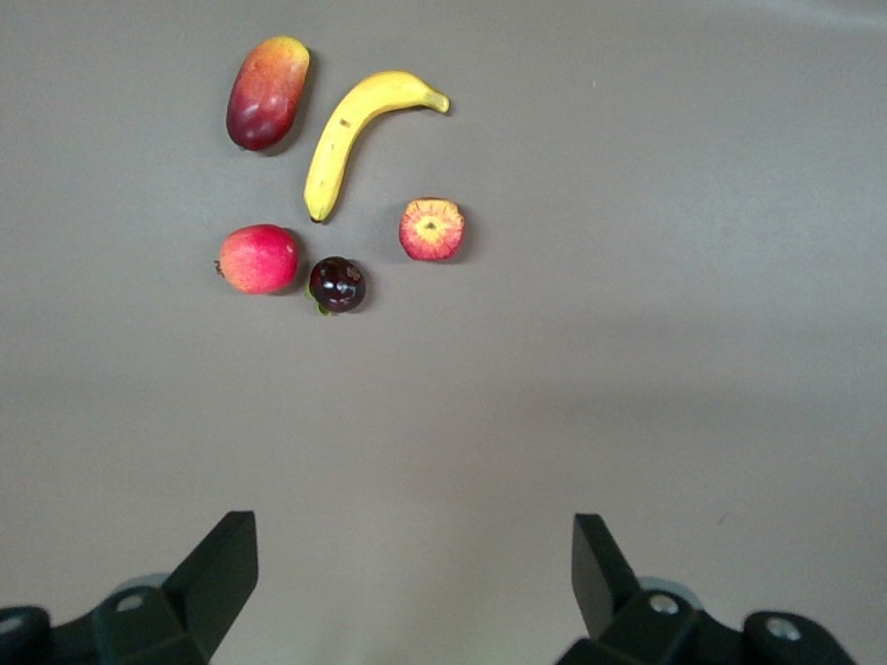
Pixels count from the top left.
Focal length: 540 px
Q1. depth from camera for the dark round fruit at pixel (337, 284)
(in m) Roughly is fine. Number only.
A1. 0.56

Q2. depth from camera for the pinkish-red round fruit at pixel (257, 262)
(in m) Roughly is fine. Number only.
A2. 0.55

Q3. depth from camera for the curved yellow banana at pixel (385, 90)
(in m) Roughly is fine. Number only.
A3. 0.55

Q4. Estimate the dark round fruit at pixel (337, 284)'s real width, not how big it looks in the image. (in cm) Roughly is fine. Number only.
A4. 6

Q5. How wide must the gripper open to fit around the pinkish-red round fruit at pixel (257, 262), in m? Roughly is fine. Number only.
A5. 0.08

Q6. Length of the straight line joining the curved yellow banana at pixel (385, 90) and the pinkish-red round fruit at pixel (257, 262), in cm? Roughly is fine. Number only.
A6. 22

